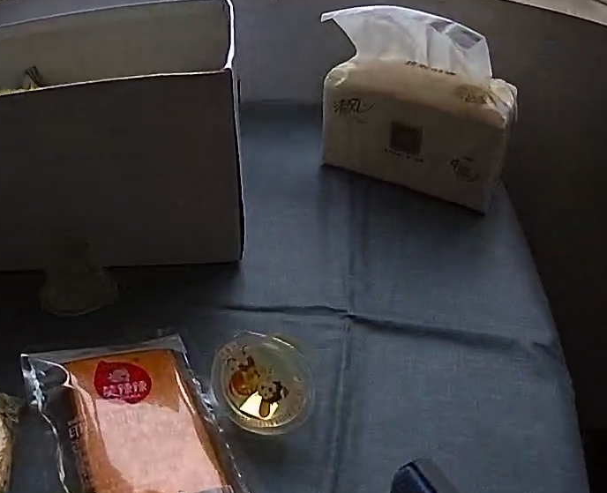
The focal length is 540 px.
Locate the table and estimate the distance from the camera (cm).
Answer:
[479,422], 24.5 cm

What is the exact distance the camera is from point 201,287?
1.013 feet

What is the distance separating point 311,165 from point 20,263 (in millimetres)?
232

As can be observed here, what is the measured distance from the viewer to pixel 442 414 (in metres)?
0.248

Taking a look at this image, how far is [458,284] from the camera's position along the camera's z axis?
324mm

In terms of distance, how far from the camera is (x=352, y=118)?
0.391 meters

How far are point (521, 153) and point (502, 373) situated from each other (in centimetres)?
33.8

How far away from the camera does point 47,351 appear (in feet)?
0.853

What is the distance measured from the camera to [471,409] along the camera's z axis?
9.88 inches

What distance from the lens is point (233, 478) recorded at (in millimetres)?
209

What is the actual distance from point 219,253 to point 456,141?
18.2cm

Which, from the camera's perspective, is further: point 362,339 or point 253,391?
point 362,339

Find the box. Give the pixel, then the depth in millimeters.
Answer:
[29,177], 274 millimeters

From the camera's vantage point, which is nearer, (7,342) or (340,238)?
(7,342)

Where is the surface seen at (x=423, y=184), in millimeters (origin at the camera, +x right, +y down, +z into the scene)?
(90, -46, 395)

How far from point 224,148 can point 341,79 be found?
14.5cm

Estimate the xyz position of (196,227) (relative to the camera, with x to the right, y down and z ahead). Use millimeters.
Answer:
(-61, -11, 309)

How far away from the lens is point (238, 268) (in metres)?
0.323

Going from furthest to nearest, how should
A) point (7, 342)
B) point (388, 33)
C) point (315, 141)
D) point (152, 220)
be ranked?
point (315, 141) → point (388, 33) → point (152, 220) → point (7, 342)
